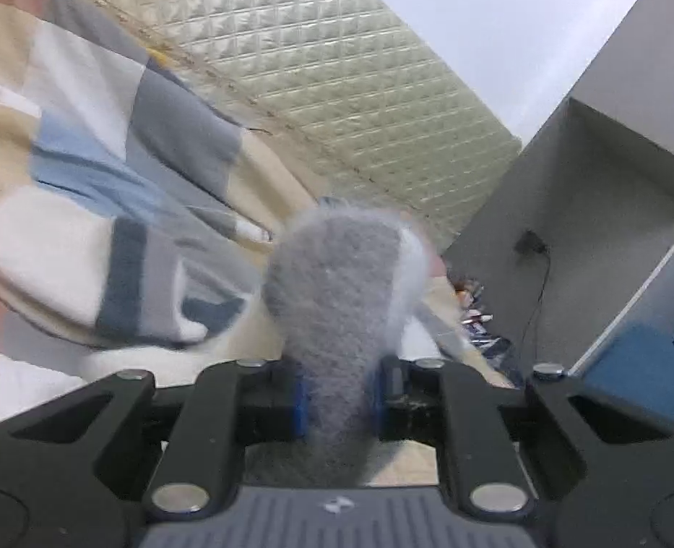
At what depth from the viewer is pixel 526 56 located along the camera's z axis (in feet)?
5.104

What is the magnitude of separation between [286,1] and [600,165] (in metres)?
1.352

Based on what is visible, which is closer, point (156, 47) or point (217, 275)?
point (217, 275)

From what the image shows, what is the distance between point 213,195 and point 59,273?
1.172ft

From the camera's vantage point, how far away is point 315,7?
109.0 centimetres

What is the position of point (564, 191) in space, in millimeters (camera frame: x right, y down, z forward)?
(827, -283, 1834)

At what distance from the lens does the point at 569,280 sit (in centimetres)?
178.0

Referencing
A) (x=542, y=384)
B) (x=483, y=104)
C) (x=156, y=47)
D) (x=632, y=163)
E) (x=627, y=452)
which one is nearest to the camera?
(x=627, y=452)

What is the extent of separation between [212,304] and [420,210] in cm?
103.1

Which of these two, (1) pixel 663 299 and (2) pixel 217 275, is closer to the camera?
(2) pixel 217 275

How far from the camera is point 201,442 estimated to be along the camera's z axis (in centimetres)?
7.7

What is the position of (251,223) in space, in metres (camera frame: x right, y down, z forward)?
(-0.122, -0.071, 0.770)

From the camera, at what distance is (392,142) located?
1362 mm

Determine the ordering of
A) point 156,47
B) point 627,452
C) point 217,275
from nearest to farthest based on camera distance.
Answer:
point 627,452
point 217,275
point 156,47

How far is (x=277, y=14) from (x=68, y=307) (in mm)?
895

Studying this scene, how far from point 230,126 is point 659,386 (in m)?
1.483

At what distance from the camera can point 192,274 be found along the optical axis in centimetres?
61.0

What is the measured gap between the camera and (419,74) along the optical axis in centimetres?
129.3

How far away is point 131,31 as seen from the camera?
37.41 inches

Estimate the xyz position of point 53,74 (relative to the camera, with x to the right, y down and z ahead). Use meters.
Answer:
(-0.378, -0.254, 0.612)

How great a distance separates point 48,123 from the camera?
55.6 cm

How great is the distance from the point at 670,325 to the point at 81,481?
2.314 metres

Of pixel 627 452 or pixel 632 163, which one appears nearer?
pixel 627 452
